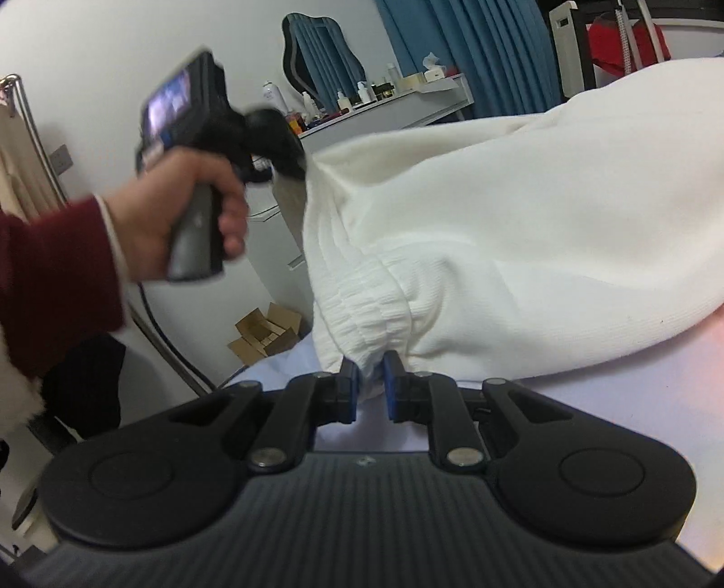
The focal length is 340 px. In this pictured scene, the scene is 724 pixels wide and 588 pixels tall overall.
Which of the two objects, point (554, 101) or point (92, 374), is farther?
point (554, 101)

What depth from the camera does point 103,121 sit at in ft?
3.101

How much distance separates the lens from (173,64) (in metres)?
1.065

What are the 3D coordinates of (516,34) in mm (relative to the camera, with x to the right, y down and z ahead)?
(706, -1206, 1150)

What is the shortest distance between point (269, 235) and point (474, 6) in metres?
1.543

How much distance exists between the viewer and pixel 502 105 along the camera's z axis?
4.915ft

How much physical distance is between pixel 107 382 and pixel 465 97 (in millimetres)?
1954

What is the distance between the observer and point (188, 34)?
1056mm

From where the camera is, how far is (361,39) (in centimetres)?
159.7

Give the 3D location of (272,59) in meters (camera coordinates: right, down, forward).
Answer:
(-0.481, -1.136, 1.351)

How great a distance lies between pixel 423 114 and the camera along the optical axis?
1.394 m

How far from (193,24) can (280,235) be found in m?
1.181

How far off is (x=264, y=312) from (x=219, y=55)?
1297 mm

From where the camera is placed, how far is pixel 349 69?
61.21 inches

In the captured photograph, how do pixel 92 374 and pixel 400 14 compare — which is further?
pixel 400 14

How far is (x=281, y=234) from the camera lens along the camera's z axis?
111.4cm

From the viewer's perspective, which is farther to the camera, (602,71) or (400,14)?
(400,14)

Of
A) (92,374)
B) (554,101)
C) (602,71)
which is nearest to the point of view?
(92,374)

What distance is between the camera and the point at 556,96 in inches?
47.20

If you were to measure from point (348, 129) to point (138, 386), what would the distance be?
53.91 inches

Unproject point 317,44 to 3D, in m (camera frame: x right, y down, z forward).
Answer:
(-0.271, -1.280, 1.427)

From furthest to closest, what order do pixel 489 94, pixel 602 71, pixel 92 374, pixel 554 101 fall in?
pixel 489 94 > pixel 554 101 > pixel 602 71 > pixel 92 374

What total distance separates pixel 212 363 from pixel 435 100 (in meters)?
1.683
